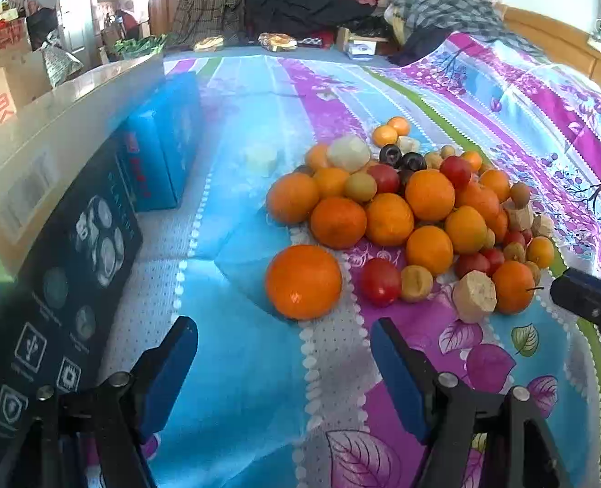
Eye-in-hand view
Between the floral bed at pixel x=239, y=397 and the spot at pixel x=474, y=282, the one that comes first in depth is the floral bed at pixel x=239, y=397.
The nearer to the camera, of the spot at pixel x=393, y=132 and the spot at pixel x=94, y=310, is the spot at pixel x=94, y=310.
Of the spot at pixel x=204, y=269 and the spot at pixel x=414, y=381, the shallower in depth is the spot at pixel x=414, y=381.
As the crow flies, the floral bed at pixel x=239, y=397 to the spot at pixel x=414, y=381 is 3.5 inches.
The camera depth at the spot at pixel x=230, y=295 is 6.5 inches.
The actual distance between the spot at pixel x=474, y=282 and the spot at pixel x=204, y=269 is close to 7.3 inches.
